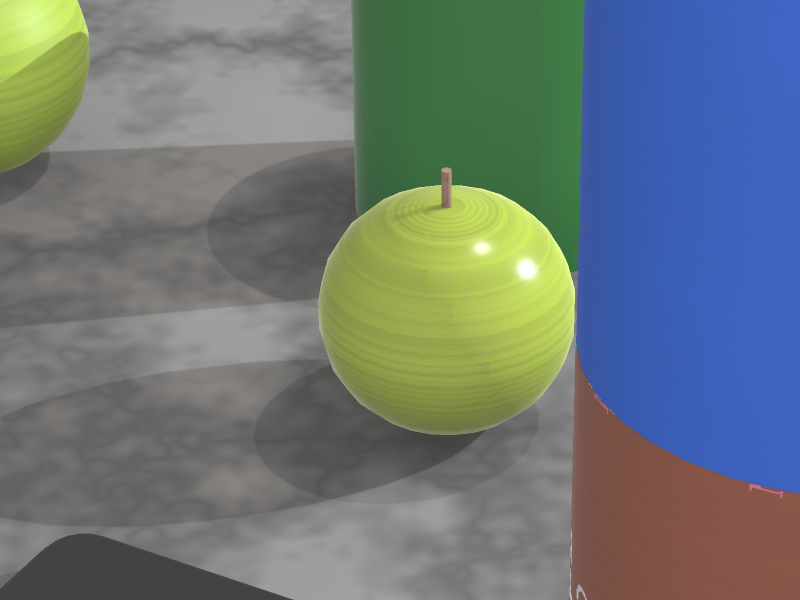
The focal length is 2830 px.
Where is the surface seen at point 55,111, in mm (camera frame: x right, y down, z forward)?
(-99, -54, 815)

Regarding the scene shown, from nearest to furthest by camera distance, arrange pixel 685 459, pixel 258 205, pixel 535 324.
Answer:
1. pixel 685 459
2. pixel 535 324
3. pixel 258 205

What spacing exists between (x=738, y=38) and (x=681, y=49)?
0.011 m

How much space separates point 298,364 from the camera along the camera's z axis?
0.748 metres

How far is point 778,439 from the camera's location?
1.387 ft

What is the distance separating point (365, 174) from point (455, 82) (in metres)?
0.054

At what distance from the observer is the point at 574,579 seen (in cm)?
48.1

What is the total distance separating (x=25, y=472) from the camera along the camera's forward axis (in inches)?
27.83

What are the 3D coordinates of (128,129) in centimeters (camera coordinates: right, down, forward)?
(-8.3, -5.2, 86.3)

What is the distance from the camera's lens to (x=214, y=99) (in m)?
0.879

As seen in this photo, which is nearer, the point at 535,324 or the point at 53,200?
the point at 535,324

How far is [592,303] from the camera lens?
1.460 feet

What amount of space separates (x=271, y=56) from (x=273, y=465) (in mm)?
230

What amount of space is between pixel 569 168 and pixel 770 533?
34.5 centimetres

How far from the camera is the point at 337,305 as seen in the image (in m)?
0.697

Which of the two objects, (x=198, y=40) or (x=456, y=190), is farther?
(x=198, y=40)

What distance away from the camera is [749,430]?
16.71 inches

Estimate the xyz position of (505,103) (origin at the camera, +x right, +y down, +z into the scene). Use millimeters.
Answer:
(28, -53, 755)

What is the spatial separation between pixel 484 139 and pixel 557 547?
5.26 inches

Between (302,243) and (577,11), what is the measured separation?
0.366 feet

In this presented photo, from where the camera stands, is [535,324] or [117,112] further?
[117,112]

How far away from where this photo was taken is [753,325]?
16.33 inches

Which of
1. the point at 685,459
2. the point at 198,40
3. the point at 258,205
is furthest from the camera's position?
the point at 198,40
